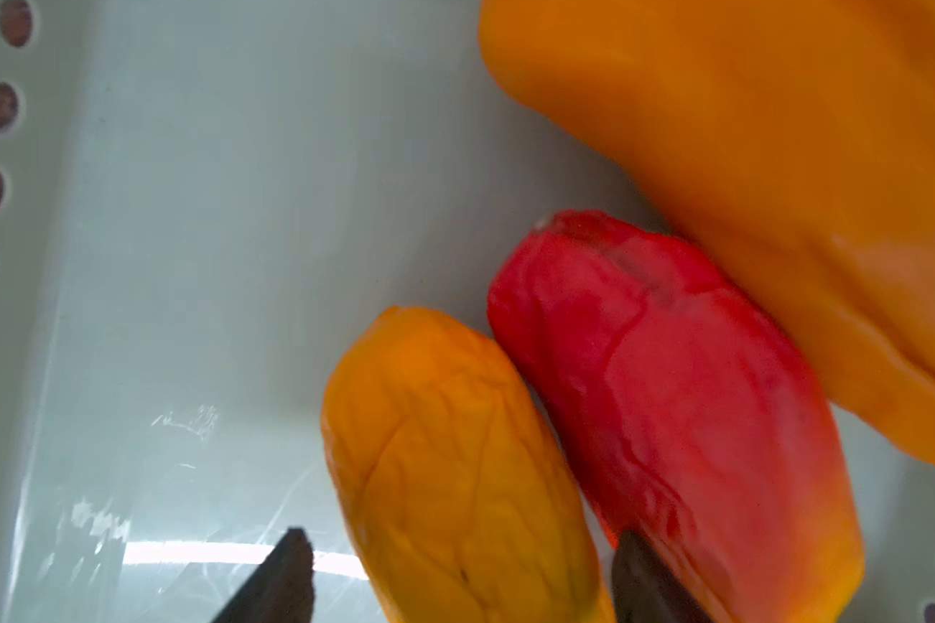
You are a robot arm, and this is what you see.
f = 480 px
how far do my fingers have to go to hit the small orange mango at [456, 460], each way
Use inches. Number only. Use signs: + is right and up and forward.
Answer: 0.0, 1.0, -0.1
